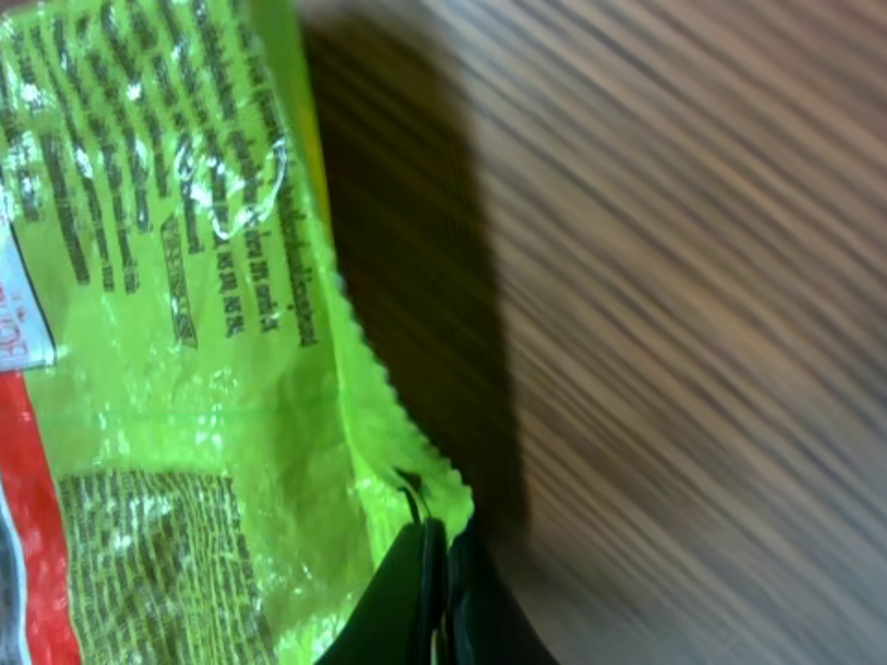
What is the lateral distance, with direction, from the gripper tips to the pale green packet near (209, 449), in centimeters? Relative to the jaws, the side-to-side position of the pale green packet near (209, 449) is 4.3 cm to the left.
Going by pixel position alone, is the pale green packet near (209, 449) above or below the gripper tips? In the picture, the pale green packet near (209, 449) is above the gripper tips.
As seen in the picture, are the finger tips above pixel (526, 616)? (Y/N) Y.
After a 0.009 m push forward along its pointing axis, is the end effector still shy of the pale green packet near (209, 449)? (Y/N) Y
